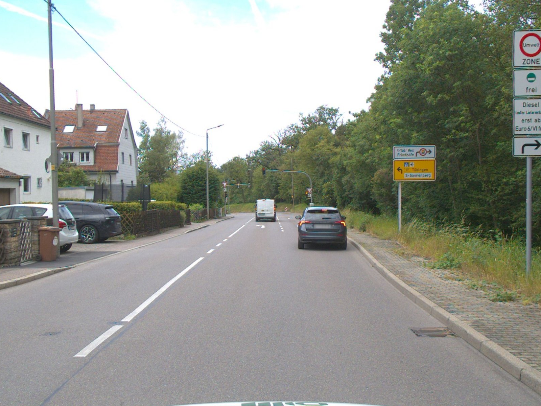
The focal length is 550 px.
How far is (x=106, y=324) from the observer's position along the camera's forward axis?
24.1ft

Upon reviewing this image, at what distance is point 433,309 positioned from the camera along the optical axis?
321 inches

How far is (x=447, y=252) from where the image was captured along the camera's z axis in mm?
13591

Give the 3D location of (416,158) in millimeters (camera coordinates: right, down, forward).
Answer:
(5726, -1659, 21595)

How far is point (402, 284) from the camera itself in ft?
34.4

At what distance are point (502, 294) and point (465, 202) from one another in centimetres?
1863

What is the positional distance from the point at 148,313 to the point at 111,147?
2133 inches

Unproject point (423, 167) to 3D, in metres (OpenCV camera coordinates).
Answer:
(6.00, -1.31, 21.55)

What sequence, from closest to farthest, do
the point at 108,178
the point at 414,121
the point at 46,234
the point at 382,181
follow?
the point at 46,234, the point at 414,121, the point at 382,181, the point at 108,178

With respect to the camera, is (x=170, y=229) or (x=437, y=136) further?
(x=170, y=229)

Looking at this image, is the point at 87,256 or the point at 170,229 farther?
the point at 170,229

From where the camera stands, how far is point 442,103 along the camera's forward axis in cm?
2572

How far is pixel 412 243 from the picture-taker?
18980 mm

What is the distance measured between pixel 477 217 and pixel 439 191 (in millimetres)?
4102

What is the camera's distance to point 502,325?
693 centimetres

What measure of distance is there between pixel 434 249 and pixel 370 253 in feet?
8.46

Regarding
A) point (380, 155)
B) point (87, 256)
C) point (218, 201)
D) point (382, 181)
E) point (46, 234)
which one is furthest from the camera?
point (218, 201)

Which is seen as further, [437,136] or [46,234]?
[437,136]

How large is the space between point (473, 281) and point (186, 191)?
1999 inches

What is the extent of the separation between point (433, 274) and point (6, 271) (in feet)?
32.7

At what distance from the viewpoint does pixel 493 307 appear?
8171 millimetres

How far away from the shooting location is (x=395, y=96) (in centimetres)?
2762

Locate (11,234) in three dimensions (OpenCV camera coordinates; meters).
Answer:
(-6.46, 0.76, 13.46)
